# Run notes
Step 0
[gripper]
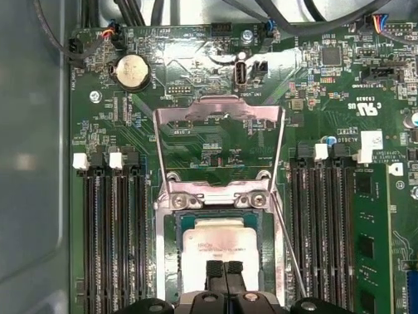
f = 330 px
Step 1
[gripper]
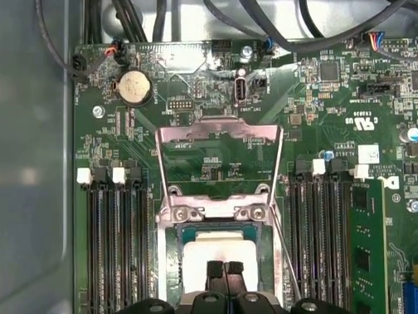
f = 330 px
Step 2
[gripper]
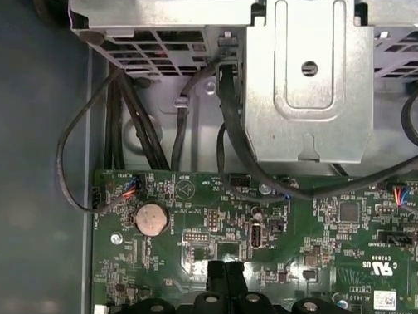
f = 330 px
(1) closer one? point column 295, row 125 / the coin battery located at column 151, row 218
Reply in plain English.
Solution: Depth-wise, of point column 295, row 125 and the coin battery located at column 151, row 218, the nearer is point column 295, row 125.
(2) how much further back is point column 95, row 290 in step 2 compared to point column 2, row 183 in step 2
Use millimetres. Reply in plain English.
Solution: How much farther point column 95, row 290 in step 2 is than point column 2, row 183 in step 2 from the camera: 83 millimeters.
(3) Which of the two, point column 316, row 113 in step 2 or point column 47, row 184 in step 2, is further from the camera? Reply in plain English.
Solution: As for point column 316, row 113 in step 2 and point column 47, row 184 in step 2, the farther away is point column 47, row 184 in step 2.
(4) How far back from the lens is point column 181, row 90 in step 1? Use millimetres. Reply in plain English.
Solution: In camera coordinates, point column 181, row 90 in step 1 has a depth of 207 millimeters.
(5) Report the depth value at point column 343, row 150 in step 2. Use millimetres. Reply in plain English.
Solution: The z-distance from the camera to point column 343, row 150 in step 2 is 124 millimeters.
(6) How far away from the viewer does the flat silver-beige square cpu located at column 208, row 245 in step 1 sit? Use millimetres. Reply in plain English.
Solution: The flat silver-beige square cpu located at column 208, row 245 in step 1 has a depth from the camera of 195 millimeters.
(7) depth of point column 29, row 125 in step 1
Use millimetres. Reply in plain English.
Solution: The range from the camera to point column 29, row 125 in step 1 is 161 millimeters.
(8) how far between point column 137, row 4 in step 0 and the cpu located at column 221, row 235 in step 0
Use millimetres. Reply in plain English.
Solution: Measured in 3D, the distance from point column 137, row 4 in step 0 to the cpu located at column 221, row 235 in step 0 is 161 millimeters.
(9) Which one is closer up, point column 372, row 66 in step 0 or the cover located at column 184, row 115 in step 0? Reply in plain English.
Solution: Of point column 372, row 66 in step 0 and the cover located at column 184, row 115 in step 0, nearest the camera position is the cover located at column 184, row 115 in step 0.
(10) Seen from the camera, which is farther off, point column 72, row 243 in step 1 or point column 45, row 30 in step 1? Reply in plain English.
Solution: Comparing point column 45, row 30 in step 1 and point column 72, row 243 in step 1, the more distant object is point column 72, row 243 in step 1.
